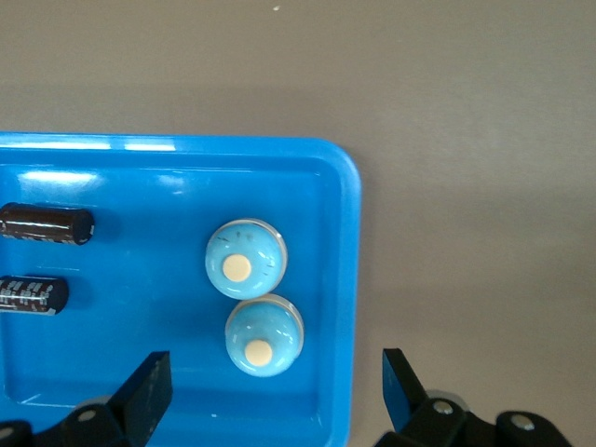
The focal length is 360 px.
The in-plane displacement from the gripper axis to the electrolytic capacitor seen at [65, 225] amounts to 16.9 centimetres left and 4.6 centimetres up.
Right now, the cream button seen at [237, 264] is 10.5 centimetres from the gripper tips.
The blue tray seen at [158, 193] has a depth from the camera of 29.6 centimetres.
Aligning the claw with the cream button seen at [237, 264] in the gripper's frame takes 3.3 centimetres left and 2.0 centimetres up.
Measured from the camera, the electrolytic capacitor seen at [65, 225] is 27.5 centimetres away.
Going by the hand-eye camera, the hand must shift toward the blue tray up.
